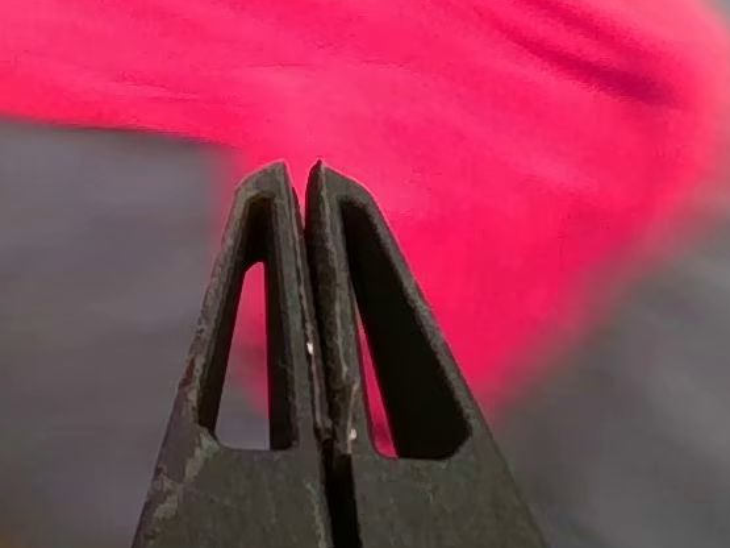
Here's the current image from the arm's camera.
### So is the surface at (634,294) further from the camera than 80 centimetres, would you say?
No.

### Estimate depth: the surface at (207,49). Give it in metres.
0.303 metres.

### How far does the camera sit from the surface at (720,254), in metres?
0.339 metres.

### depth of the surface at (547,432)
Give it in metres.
0.333 metres.

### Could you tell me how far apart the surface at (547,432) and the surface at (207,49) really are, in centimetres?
19.0 centimetres.

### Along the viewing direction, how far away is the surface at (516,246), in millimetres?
309 millimetres.

